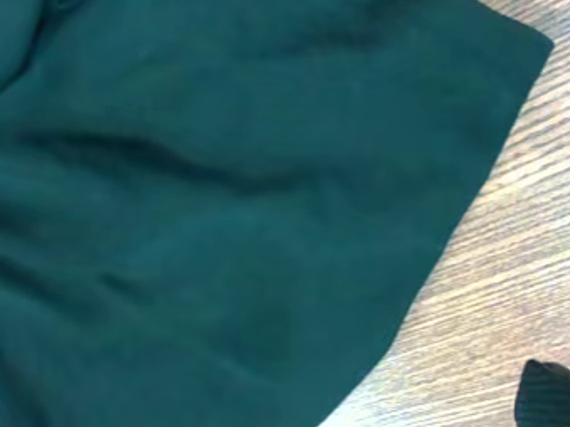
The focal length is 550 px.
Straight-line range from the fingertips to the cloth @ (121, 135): 15 cm.
